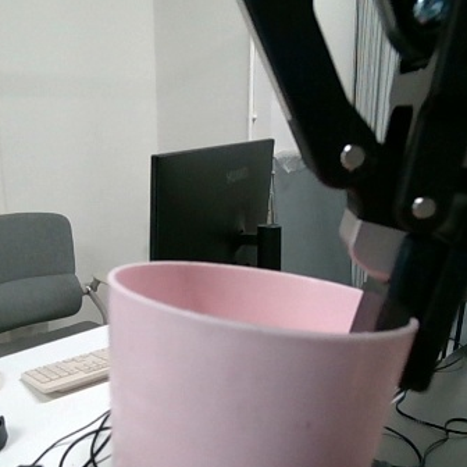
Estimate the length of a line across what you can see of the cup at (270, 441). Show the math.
Actual span ≈ 5.9 cm
Opposite edges: (113, 441), (378, 441)
Apparent span = 378 - 113 = 265 px
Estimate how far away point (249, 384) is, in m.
0.10
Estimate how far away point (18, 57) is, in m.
2.10
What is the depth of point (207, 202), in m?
0.82
